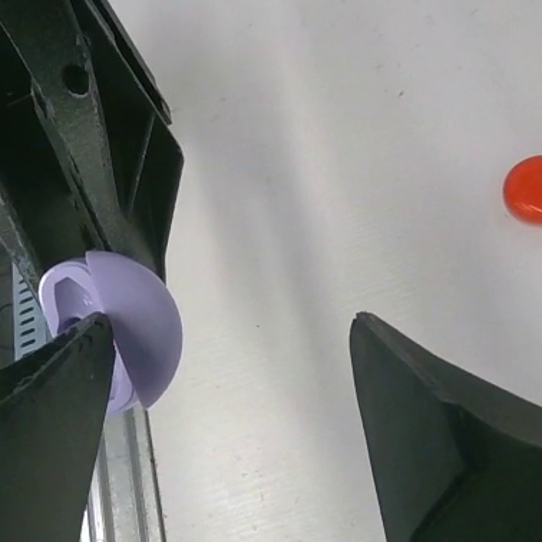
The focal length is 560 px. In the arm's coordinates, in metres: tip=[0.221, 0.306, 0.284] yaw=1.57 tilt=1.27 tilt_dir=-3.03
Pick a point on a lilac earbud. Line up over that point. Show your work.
Lilac earbud: pixel (103, 281)
Going straight down, the gripper lands at: (377, 414)
Error right in the picture ~ -0.034 m
Error up in the picture ~ 0.012 m
Picture right, in the arm's axes = (cos(yaw), sin(yaw)) = (cos(1.57), sin(1.57)) = (0.001, 1.000)
Picture up, in the arm's axes = (-sin(yaw), cos(yaw)) = (-1.000, 0.001)
Move = error right * picture right + error up * picture up = -0.034 * (0.001, 1.000) + 0.012 * (-1.000, 0.001) = (-0.012, -0.034) m
Target = tip + move = (0.221, 0.306) + (-0.012, -0.034) = (0.209, 0.272) m
Distance to move = sqrt((-0.012)**2 + (-0.034)**2) = 0.036 m
Lined up to begin with (within 0.02 m)? 0.036 >= 0.02, so no
